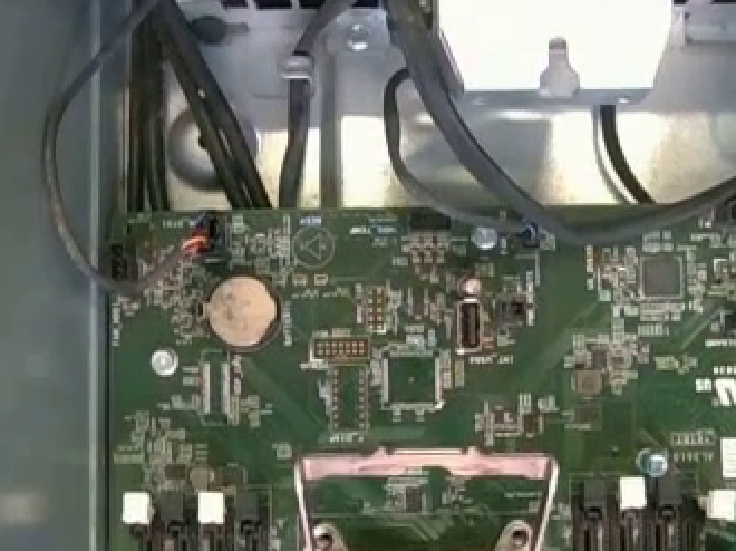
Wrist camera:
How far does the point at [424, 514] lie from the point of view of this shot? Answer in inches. 9.9 inches.
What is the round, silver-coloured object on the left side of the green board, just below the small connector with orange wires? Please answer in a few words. A coin-cell battery
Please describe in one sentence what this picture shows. The picture shows the interior of a metal computer chassis, with a green circuit board covered in electronic components and dark cables running along and above its upper edge.
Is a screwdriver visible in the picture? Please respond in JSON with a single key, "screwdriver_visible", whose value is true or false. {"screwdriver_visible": false}
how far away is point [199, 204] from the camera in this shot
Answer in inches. 11.0 inches.
